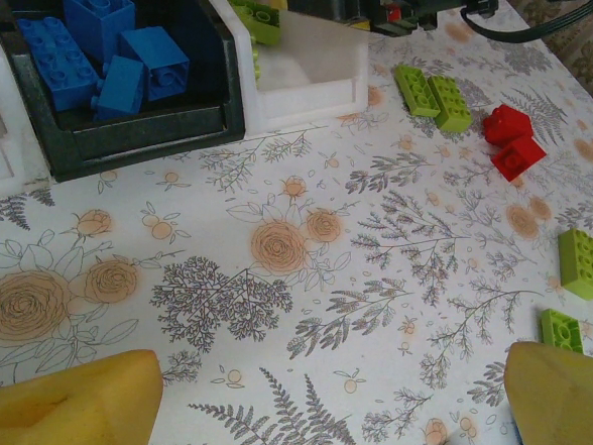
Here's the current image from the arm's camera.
Reading the picture like a line of English text, which of the small blue lego seen at (150, 45) or the green brick seen at (580, 256) would you reach first? The small blue lego.
To push the green brick seen at (580, 256) away from the long green lego seen at (419, 98), should I put my hand on the right or left side of the green brick seen at (580, 256), as seen from the camera? Left.
If the image were rotated 90 degrees clockwise, would the small blue lego seen at (150, 45) be above or below the long green lego seen at (419, 98)? Above.
If objects were handed over in order from the top of the image to the bottom, which of the green brick seen at (580, 256) or the small blue lego seen at (150, 45) would be handed over first? The small blue lego.
